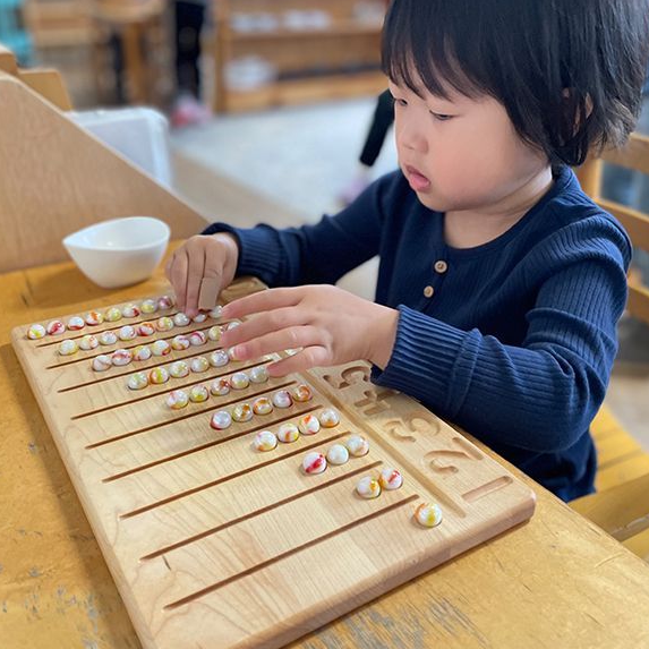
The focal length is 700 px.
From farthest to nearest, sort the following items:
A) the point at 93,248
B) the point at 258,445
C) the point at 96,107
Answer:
the point at 96,107, the point at 93,248, the point at 258,445

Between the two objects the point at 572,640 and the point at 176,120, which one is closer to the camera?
the point at 572,640

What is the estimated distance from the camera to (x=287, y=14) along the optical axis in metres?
4.85

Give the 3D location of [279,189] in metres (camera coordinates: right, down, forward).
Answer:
(-0.21, -0.64, 3.31)

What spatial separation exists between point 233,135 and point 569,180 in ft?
11.7

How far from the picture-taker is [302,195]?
3257 millimetres

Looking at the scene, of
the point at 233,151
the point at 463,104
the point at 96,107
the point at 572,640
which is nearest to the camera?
the point at 572,640

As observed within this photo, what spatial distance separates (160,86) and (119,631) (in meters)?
4.48

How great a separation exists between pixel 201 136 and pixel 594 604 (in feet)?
13.0

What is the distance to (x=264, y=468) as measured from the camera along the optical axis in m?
0.53

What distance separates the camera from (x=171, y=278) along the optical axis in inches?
31.9

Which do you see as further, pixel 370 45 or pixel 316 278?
pixel 370 45

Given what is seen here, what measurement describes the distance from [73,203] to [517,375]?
0.63 m

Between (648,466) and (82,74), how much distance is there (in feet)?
18.0

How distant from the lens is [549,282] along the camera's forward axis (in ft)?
2.25

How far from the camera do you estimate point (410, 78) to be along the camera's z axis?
2.21 feet

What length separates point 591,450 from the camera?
2.85 feet

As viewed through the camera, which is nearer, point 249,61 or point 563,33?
point 563,33

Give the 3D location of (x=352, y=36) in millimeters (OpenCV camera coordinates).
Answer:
(215, -2186, 5292)

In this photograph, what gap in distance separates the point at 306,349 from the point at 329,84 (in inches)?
189

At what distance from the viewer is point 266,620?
0.41 metres

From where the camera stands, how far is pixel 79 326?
72 centimetres

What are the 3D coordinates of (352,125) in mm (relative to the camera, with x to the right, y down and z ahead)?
(182, -1284, 4492)
